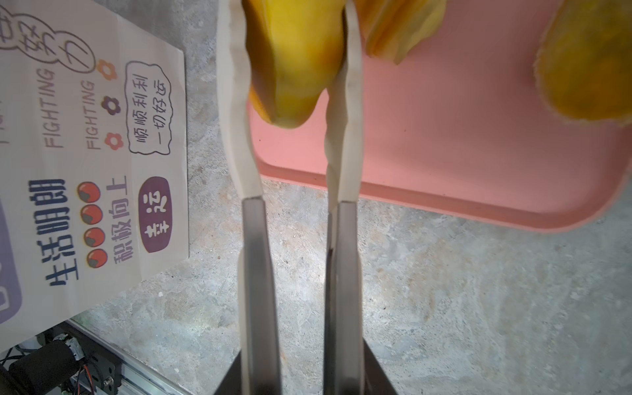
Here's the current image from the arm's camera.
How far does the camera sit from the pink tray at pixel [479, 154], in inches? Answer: 6.3in
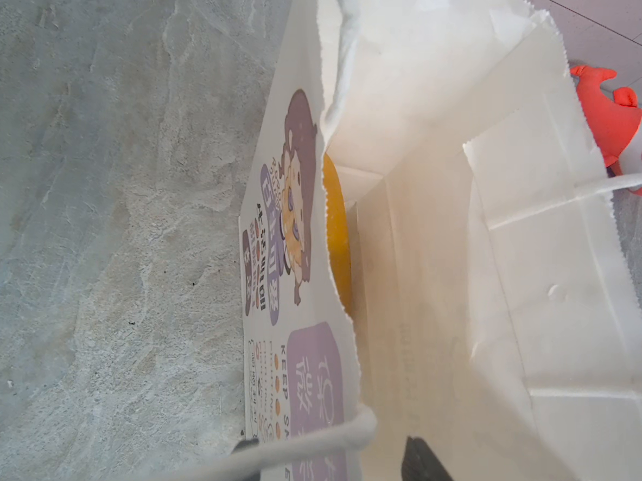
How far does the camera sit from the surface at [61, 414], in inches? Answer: 11.2in
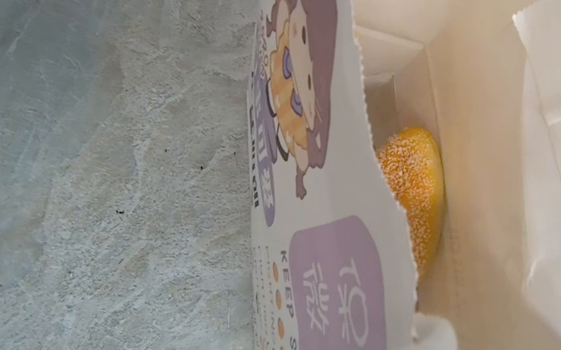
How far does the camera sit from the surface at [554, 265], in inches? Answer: 7.8in
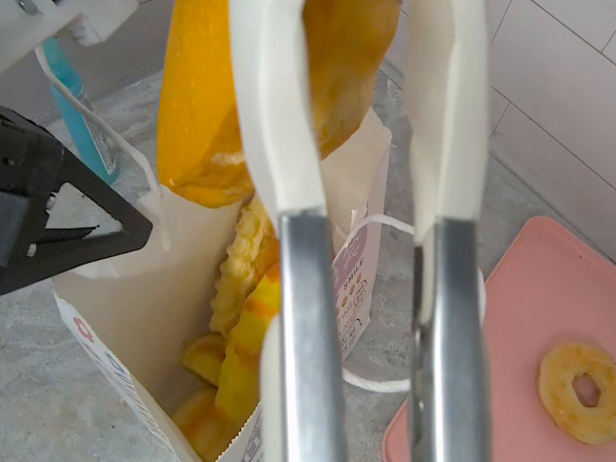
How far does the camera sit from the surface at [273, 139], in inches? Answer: 2.7in
